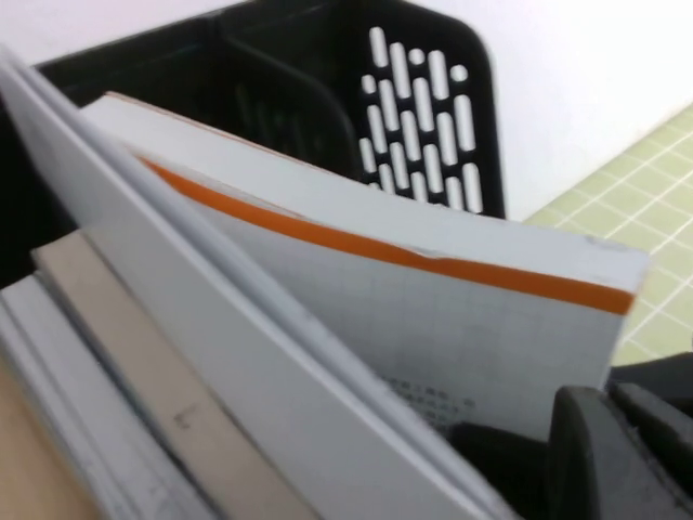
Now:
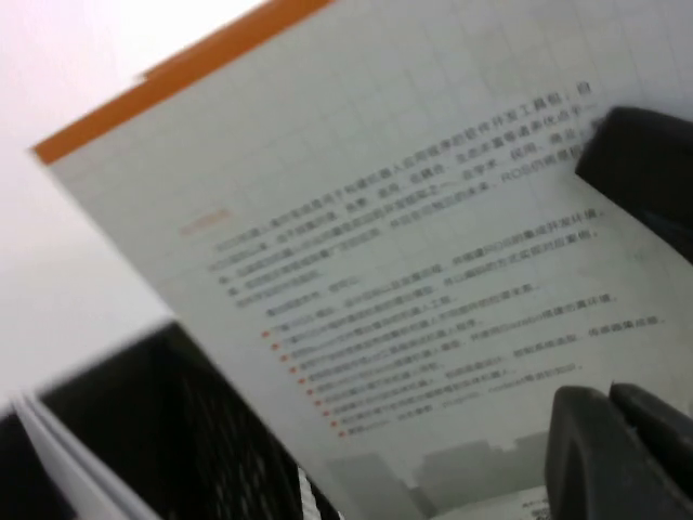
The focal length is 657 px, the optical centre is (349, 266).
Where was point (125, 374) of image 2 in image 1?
[151, 67]
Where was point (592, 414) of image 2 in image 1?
on the gripper
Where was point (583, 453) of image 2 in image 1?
on the gripper
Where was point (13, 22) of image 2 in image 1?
out of view
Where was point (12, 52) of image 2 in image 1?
out of view
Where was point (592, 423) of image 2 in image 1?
on the gripper
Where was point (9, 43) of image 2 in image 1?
out of view
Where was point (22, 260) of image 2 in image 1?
out of view
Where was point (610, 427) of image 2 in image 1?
on the gripper
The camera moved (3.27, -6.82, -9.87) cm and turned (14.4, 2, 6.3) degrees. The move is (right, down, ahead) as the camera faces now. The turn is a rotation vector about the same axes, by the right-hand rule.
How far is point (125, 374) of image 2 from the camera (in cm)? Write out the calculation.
Same point in image 1: (151, 67)
Lens distortion: small
With the camera's turn undone = (151, 67) rotated by (-14.4, -2, -6.3) degrees = (123, 260)
Parallax in y = 260 - 374 = -114 px
Pixels from centre = 260 - 266 = -6 px
Depth = (focal length × move down - pixels from centre × move ahead) / parallax = (657 × (-6.82) - (-6) × (-9.87)) / (-114) = (-4480.74 - 59.22) / (-114) = -4539.96 / (-114) = 39.8 cm
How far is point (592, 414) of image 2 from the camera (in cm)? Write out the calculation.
Same point in image 1: it moves with the camera, so can't triangulate
Estimated depth ≈ 10.1 cm
